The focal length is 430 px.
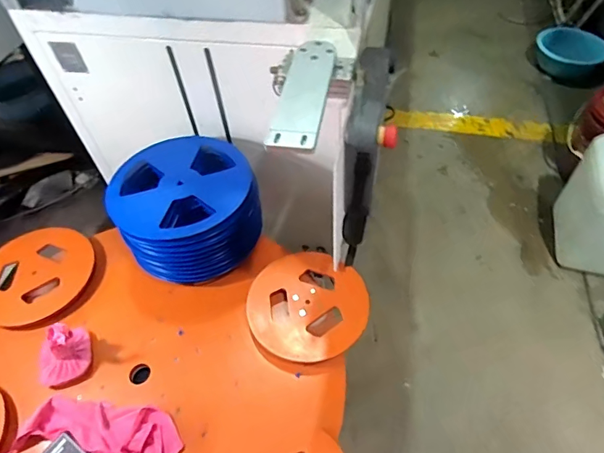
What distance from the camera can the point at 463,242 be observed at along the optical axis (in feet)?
5.347

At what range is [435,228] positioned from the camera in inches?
65.13

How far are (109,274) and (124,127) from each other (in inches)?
15.56

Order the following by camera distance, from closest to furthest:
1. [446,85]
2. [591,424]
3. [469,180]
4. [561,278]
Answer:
1. [591,424]
2. [561,278]
3. [469,180]
4. [446,85]

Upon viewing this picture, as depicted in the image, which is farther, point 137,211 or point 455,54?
point 455,54

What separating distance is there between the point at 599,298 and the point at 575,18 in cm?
170.8

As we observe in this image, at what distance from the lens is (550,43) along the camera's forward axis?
1.980 metres

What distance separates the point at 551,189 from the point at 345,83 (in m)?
1.386

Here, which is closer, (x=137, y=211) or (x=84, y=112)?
(x=137, y=211)

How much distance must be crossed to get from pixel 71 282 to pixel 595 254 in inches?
62.13

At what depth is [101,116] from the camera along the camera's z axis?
115.4cm

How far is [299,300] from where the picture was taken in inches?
38.31

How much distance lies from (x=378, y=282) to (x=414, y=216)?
33.6cm

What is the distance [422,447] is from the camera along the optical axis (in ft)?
4.019

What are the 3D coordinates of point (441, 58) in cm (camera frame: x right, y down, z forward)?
(74.6, -89.4, 228.6)

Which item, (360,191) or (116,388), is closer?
(360,191)

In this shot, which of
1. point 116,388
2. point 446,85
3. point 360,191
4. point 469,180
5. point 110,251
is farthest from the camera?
point 446,85

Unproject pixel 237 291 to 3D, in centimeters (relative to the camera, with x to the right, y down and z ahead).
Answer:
(-15.0, 15.3, 102.2)

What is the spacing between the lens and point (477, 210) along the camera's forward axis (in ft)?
5.511

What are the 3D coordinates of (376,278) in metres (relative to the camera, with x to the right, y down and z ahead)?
(0.264, 0.182, 1.519)

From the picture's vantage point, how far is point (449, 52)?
7.483ft

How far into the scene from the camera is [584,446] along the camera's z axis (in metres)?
1.201

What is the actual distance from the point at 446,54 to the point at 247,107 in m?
1.672
